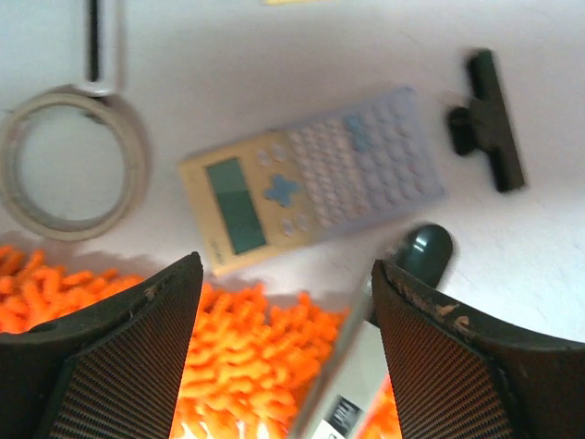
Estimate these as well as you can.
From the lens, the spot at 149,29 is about 9.6 in away.
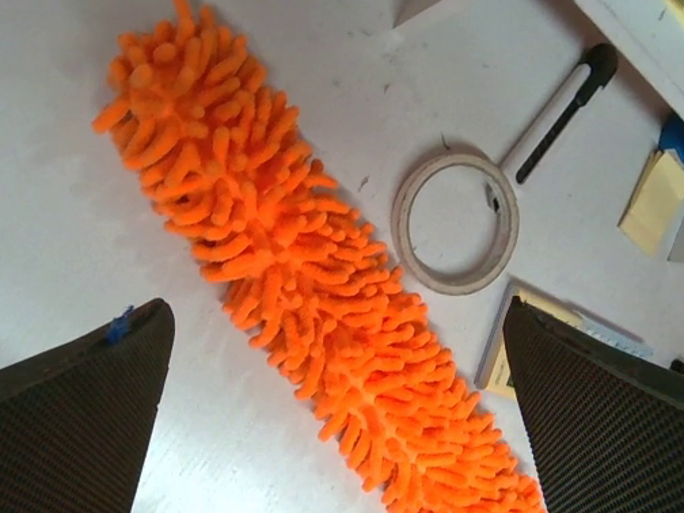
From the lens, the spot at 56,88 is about 10.2 in away.
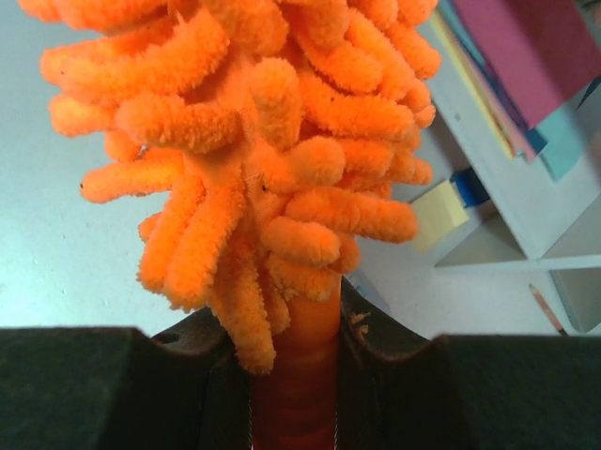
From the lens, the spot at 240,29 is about 2.4 in away.
